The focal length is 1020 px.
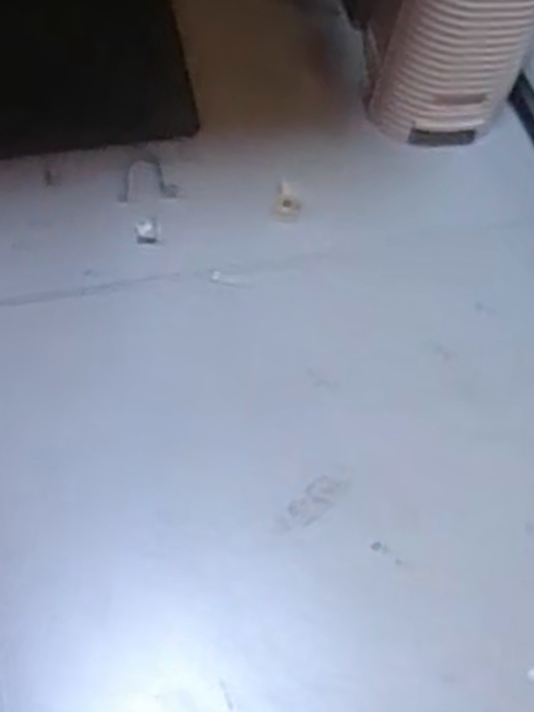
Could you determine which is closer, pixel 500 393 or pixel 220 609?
pixel 220 609

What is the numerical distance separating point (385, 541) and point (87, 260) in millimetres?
401

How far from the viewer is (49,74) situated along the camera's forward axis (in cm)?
125.8

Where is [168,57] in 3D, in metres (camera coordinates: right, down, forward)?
(-0.124, -0.378, 1.268)

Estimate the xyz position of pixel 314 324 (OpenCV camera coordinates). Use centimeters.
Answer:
(4.5, -3.2, 101.7)

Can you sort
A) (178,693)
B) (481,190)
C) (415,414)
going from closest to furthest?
(178,693) < (415,414) < (481,190)

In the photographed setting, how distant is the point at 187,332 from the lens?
101.3cm

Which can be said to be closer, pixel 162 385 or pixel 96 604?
pixel 96 604

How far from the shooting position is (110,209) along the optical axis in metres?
1.055

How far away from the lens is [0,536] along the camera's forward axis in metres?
0.909

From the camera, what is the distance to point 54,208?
1.051 m

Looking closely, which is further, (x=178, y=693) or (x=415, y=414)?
(x=415, y=414)

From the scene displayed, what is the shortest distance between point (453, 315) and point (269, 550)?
29.4 centimetres

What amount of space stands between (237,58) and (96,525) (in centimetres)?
62.5

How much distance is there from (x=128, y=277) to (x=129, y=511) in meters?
0.240

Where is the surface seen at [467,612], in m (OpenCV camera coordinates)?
(0.167, 0.216, 0.911)

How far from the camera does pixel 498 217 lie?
108.1 centimetres

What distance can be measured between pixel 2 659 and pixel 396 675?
0.327 m

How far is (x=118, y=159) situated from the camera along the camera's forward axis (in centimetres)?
107.5

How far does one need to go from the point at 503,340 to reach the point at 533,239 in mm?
124

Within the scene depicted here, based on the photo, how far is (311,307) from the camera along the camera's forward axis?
1.023 metres

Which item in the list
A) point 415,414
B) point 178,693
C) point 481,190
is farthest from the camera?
point 481,190

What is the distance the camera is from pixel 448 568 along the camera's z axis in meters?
0.927
